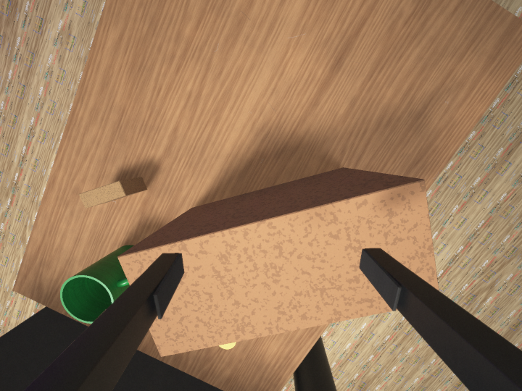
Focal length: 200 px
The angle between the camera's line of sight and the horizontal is 79°.
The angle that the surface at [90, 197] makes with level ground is 0°.
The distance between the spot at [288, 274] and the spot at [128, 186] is 25.8 cm.
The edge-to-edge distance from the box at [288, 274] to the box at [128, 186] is 7.7 cm.
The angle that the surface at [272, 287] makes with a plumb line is 90°.
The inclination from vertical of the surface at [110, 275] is 0°.
